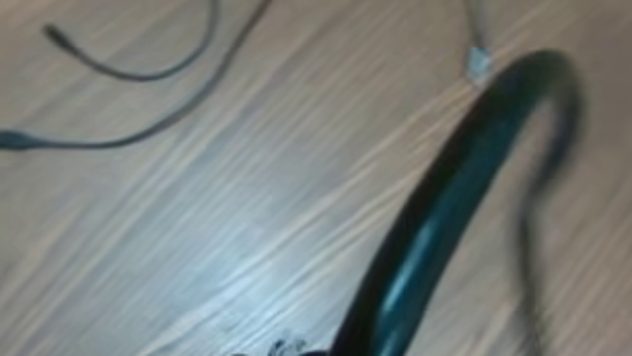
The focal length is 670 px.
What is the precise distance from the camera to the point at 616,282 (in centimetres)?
57.1

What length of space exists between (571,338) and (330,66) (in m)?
0.301

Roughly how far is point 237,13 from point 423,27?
0.565 ft

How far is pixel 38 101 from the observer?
1.809 feet

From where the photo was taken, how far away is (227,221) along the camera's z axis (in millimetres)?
542

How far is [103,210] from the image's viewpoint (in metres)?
0.530

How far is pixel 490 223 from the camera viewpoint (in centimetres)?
57.2

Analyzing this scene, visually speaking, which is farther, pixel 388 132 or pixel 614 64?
pixel 614 64

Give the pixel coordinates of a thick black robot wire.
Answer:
[425, 247]

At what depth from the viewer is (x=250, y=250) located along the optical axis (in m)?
0.537

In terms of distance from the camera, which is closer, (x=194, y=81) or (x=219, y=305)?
(x=219, y=305)

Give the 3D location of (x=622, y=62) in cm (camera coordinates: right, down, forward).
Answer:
(28.8, -10.9, 64.3)

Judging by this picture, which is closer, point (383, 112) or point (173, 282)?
point (173, 282)

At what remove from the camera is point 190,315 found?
514 millimetres

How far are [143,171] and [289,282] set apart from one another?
150mm

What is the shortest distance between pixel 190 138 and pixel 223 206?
66 mm

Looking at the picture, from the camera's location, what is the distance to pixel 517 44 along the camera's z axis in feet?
2.078

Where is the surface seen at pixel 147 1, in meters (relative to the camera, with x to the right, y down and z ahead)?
(-0.154, -0.161, 0.596)
